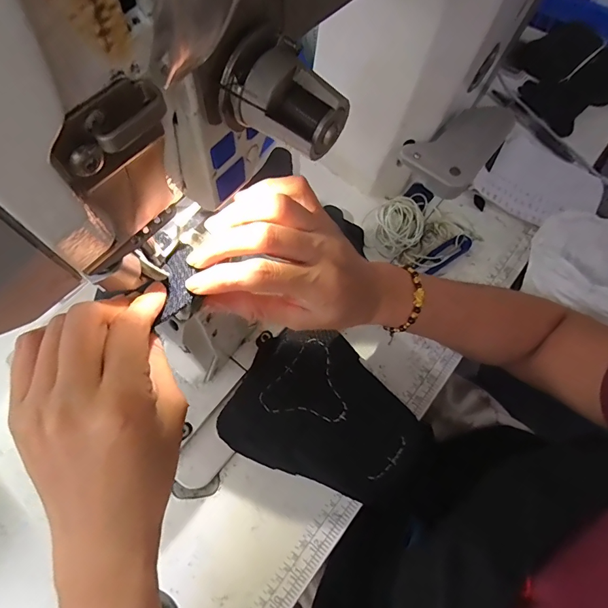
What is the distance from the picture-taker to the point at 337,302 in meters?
0.23

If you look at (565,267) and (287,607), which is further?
(565,267)

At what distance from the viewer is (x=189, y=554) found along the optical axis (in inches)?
13.16

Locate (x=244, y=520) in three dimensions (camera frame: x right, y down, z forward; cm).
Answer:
(-5.2, 18.7, 34.4)

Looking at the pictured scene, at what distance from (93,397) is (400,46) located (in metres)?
0.32

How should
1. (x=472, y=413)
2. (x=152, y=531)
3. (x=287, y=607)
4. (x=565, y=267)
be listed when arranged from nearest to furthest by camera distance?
(x=152, y=531), (x=287, y=607), (x=565, y=267), (x=472, y=413)

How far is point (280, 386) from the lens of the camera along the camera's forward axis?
32.2 centimetres

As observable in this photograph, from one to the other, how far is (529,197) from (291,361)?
345 mm

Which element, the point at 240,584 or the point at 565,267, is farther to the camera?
the point at 565,267

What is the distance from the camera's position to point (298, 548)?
0.33 m

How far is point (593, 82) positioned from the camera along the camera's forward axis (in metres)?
0.51

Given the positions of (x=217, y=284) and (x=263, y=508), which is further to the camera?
(x=263, y=508)

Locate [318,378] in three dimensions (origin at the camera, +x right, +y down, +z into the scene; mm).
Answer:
(12, 61, 324)

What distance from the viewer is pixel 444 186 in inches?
14.57

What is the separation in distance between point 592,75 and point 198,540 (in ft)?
2.30

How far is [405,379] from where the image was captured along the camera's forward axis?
39.0 cm

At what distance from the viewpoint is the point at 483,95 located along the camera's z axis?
53.8 centimetres

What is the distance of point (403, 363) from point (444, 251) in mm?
136

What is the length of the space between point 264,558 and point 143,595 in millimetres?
172

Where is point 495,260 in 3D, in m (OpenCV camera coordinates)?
(0.210, -0.048, 0.436)

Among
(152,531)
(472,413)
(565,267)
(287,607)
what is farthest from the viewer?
(472,413)

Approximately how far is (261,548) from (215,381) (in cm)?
14.6

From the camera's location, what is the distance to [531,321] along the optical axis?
0.34 metres
